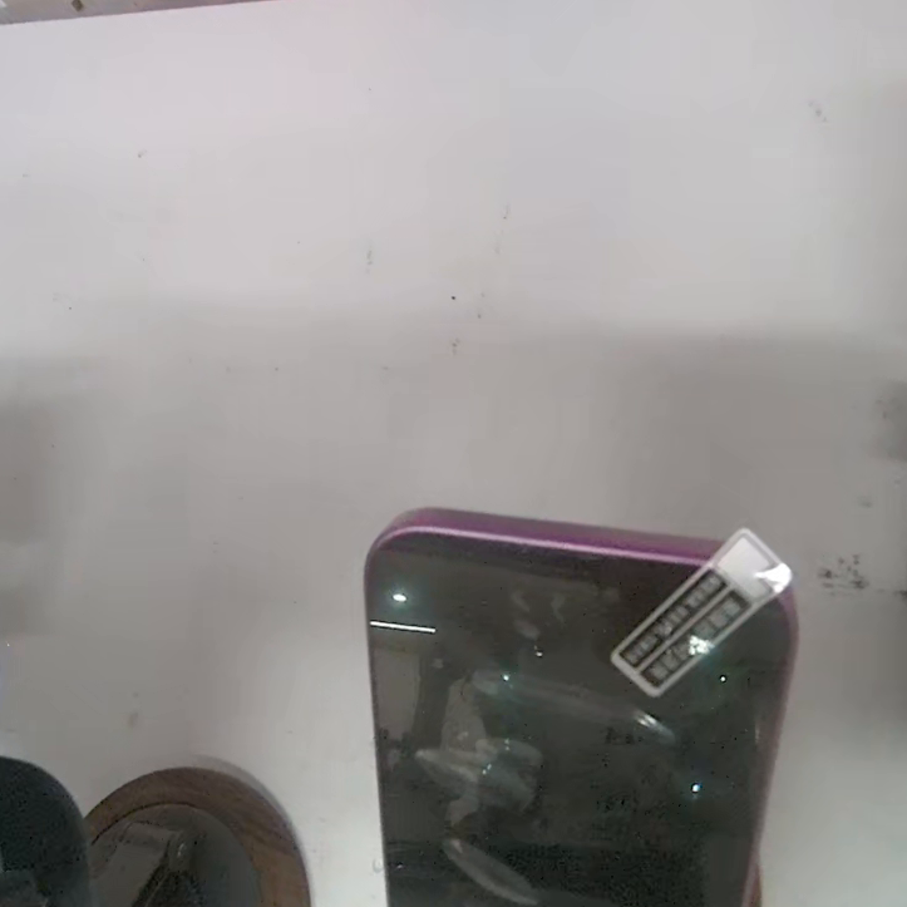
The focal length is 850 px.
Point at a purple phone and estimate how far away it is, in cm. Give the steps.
Position in the image: (573, 795)
Endpoints: (382, 819), (753, 863)
Apparent size = √((753 − 382)² + (863 − 819)²) = 374 px
Actual size ≈ 7.0 cm
Depth = focal length × actual size / apparent size = 850 × 7.0 / 374 = 15.9 cm
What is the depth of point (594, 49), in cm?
34.0
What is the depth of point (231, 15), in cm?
40.0
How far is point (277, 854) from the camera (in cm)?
26.2
